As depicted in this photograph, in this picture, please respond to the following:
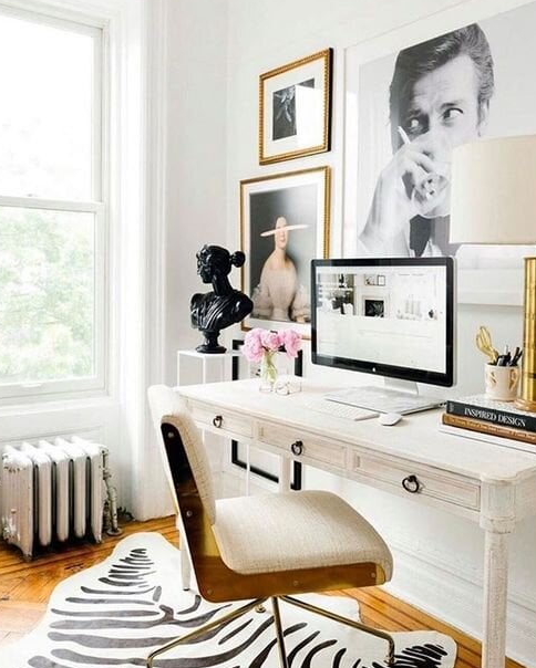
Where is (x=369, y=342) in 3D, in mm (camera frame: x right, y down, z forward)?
(346, 29, 2486)

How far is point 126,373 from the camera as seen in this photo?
11.9ft

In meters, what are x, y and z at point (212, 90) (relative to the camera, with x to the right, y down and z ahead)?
(-0.27, -1.20, 3.60)

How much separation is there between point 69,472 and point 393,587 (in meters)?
1.47

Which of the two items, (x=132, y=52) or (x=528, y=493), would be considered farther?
(x=132, y=52)

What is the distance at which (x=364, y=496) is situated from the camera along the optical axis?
9.55 ft

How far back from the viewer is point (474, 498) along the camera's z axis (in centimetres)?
166

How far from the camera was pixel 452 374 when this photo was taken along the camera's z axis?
2.17 m

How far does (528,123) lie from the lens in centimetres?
223

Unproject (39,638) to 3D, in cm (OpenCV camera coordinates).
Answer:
(-75, 100, 235)

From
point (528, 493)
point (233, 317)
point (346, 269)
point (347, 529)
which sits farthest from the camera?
point (233, 317)

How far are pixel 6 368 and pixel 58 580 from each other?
1.07 m

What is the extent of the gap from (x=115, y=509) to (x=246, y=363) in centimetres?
93

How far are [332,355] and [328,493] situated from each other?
1.75ft

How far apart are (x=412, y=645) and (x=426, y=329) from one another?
1.04 meters

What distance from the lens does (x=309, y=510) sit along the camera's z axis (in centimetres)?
219

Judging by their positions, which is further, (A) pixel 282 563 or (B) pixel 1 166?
(B) pixel 1 166

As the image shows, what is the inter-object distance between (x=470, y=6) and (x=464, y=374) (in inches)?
47.6

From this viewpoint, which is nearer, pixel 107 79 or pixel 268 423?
pixel 268 423

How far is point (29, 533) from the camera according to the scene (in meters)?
3.03

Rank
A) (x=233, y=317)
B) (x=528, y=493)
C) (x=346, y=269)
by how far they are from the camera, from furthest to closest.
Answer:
(x=233, y=317) > (x=346, y=269) > (x=528, y=493)

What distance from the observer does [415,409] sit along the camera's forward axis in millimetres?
2217

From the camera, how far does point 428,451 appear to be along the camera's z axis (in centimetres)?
179
